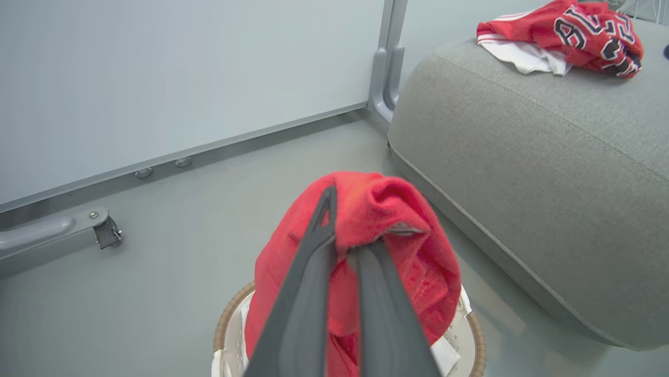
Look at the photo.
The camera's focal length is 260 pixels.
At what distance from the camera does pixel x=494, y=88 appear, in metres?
Looks like 0.378 metres.

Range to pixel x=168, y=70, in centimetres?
The depth is 47.3 centimetres.

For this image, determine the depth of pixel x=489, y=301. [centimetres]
That's 46.5 centimetres.

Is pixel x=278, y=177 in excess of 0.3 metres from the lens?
Yes

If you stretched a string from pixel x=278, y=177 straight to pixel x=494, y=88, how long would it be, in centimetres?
Around 48.9 centimetres, point to point.

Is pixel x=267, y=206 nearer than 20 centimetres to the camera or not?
No

